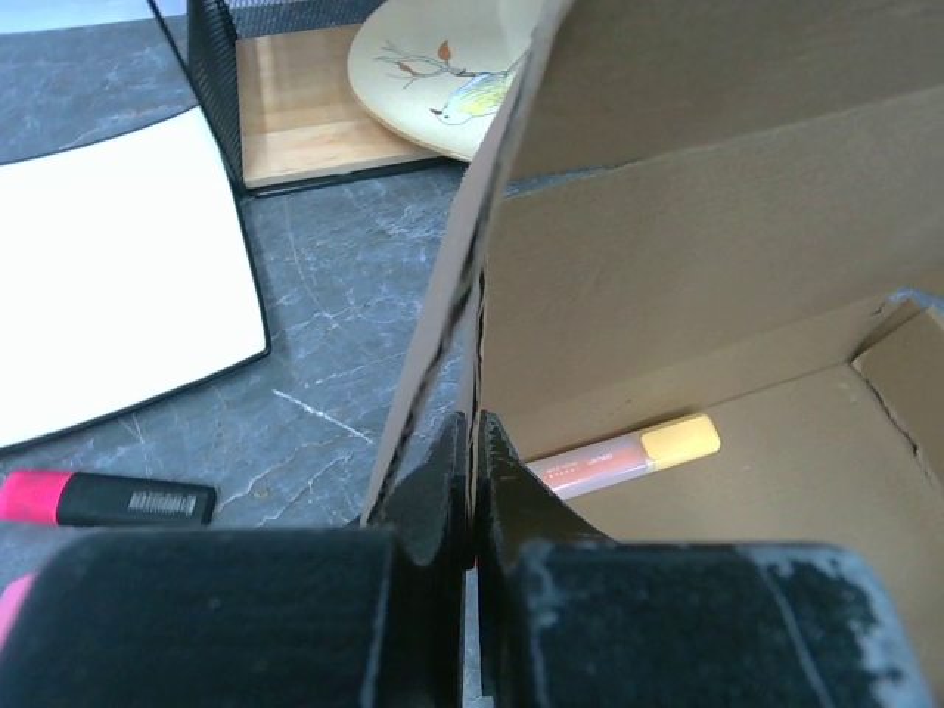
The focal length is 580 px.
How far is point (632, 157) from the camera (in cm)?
13.7
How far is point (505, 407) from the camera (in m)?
0.241
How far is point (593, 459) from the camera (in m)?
0.308
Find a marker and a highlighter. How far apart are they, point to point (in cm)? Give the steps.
Marker: pixel (34, 494), depth ≈ 29.0 cm
Highlighter: pixel (614, 460), depth ≈ 30.8 cm
Offset in the image plane ≈ 29.8 cm
Depth offset = 30.8 - 29.0 = 1.8 cm
Straight-line distance = sqrt(offset in the image plane^2 + depth offset^2) = sqrt(29.8^2 + 1.8^2) = 29.9 cm
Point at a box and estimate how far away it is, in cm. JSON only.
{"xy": [710, 229], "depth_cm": 17.7}
